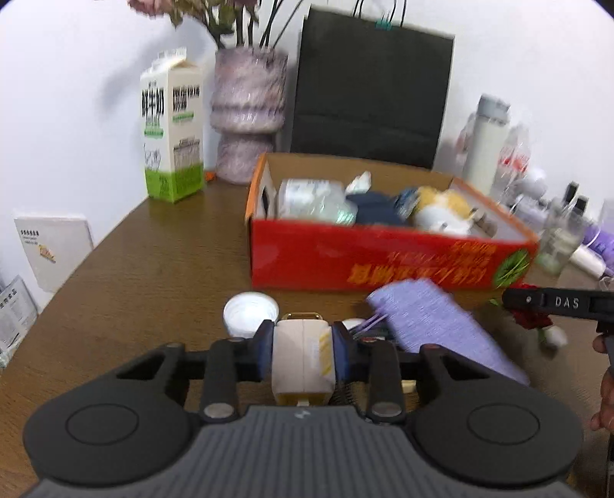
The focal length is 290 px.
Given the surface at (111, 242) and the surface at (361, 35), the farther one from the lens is the surface at (361, 35).
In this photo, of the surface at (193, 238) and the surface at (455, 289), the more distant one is the surface at (193, 238).
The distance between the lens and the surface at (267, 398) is 16.6 cm.
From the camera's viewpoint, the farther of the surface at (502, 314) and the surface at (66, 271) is the surface at (66, 271).
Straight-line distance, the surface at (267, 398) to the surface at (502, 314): 25.3 cm.
